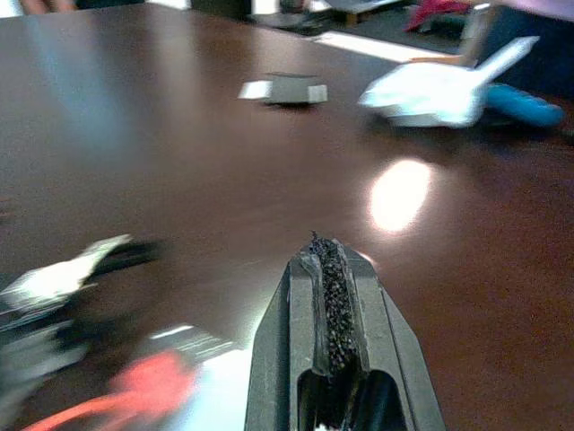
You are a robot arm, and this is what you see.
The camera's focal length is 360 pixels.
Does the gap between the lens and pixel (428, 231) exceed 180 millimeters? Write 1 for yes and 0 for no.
1
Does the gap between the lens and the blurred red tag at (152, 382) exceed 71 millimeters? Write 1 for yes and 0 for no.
1
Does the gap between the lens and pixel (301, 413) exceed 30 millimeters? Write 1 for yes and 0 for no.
1
